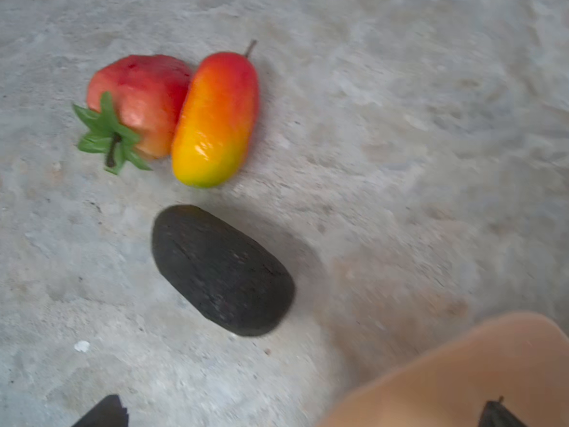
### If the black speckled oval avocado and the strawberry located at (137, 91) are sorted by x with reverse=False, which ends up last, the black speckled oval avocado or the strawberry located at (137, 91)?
The black speckled oval avocado.

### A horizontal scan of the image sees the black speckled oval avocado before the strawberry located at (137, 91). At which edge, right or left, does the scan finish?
Left.

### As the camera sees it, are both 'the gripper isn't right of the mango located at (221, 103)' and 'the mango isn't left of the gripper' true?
No.

